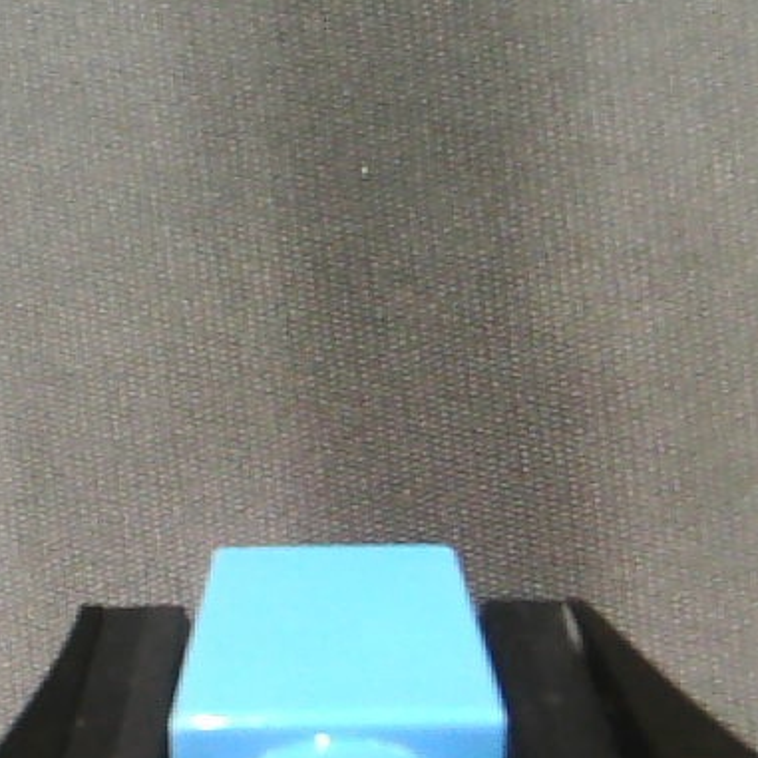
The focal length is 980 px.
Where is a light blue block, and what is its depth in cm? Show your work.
Position in the image: (341, 721)
Endpoints: (170, 733), (504, 733)
Span in the image = 504 - 170 = 334 px
True span: about 2.7 cm
Depth = focal length * true span / span in the image = 980 * 2.7 / 334 = 7.9 cm
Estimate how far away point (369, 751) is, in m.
0.081
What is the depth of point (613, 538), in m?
0.222
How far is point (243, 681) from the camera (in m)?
0.085
